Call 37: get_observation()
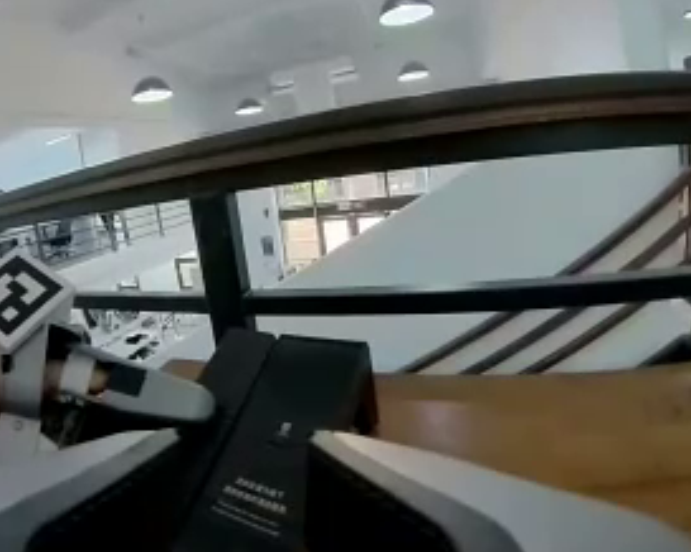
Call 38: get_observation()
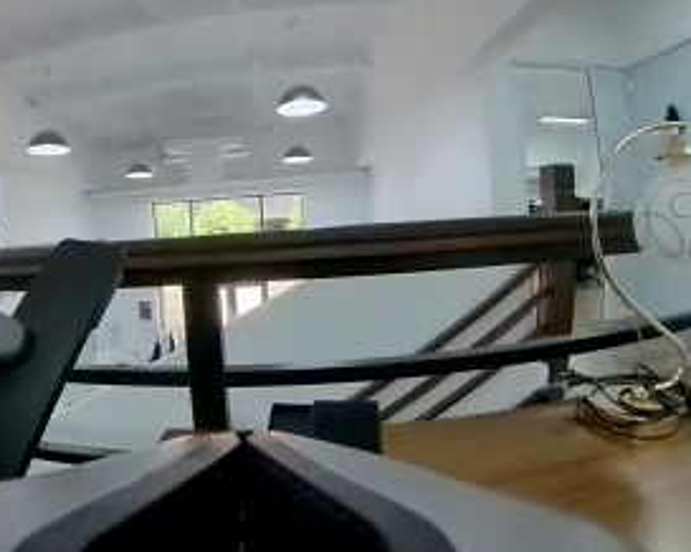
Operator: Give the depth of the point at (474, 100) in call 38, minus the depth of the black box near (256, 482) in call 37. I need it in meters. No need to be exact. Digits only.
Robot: 2.9
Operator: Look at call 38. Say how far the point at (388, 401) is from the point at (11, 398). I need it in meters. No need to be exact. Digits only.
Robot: 2.2
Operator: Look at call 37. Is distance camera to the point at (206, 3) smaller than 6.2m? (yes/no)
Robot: yes
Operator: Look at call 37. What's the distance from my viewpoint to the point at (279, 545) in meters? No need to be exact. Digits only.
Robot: 0.2
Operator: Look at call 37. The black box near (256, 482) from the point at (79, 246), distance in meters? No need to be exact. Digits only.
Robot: 6.4
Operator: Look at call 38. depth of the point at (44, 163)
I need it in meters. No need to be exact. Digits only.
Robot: 4.5
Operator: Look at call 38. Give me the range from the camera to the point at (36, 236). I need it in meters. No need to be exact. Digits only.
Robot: 4.6
